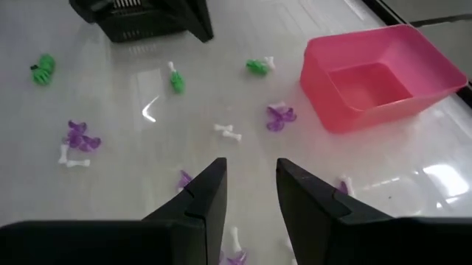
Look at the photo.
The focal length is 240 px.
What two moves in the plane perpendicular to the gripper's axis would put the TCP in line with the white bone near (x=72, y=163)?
Left 20.0 cm, down 7.7 cm.
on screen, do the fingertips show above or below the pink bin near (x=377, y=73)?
Below.
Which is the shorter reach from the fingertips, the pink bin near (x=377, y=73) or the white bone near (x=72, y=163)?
The white bone.
